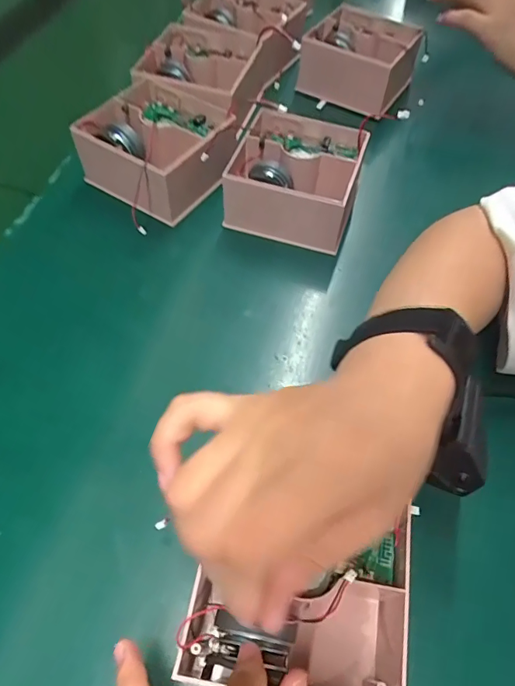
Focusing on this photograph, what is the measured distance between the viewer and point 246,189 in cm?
37.5

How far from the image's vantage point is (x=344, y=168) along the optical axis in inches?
15.17

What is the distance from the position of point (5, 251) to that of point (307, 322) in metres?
0.251

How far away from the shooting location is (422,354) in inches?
7.95

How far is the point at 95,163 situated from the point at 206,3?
0.941 feet

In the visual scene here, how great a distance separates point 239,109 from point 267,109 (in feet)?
0.089

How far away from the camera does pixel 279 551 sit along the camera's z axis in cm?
12.5

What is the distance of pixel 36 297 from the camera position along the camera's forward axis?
357mm

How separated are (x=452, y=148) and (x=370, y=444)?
0.496m

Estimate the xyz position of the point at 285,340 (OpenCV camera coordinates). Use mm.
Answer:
(21, 1, 341)

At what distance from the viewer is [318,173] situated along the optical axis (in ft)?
1.285

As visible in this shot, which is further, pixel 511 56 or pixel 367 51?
pixel 367 51

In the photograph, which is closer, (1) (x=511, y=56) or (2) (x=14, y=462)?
(2) (x=14, y=462)

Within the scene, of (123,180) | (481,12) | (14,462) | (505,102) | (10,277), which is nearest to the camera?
(14,462)

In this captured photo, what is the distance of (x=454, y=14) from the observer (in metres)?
0.448

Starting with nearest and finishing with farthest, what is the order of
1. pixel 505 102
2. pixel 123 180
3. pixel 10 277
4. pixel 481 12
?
pixel 10 277
pixel 123 180
pixel 481 12
pixel 505 102

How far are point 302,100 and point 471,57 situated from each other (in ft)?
0.573

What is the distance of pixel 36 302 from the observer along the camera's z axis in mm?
354

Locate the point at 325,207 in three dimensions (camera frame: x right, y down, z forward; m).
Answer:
(0.052, -0.100, 0.357)

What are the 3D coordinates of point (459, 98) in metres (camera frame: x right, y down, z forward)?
(0.218, -0.258, 0.515)

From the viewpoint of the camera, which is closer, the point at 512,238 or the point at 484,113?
the point at 512,238

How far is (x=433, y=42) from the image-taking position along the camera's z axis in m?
0.471

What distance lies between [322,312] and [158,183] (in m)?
0.169
